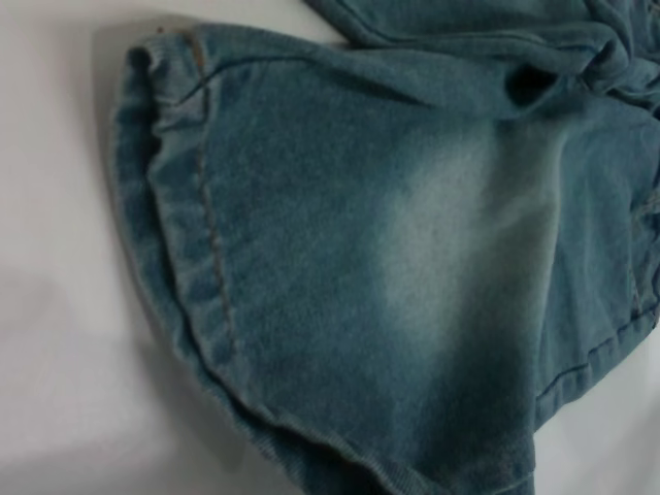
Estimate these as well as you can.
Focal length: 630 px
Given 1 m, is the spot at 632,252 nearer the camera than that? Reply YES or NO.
YES.
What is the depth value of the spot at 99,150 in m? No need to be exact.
Around 0.15 m.
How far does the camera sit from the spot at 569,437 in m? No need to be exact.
Around 0.37 m.
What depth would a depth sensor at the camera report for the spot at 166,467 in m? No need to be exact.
Around 0.17 m.
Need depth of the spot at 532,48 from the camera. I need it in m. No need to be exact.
Around 0.25 m.
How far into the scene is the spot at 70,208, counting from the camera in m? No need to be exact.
Around 0.15 m.
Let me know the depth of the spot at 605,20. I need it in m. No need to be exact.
Around 0.34 m.
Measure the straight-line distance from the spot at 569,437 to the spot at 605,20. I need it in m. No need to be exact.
Around 0.24 m.
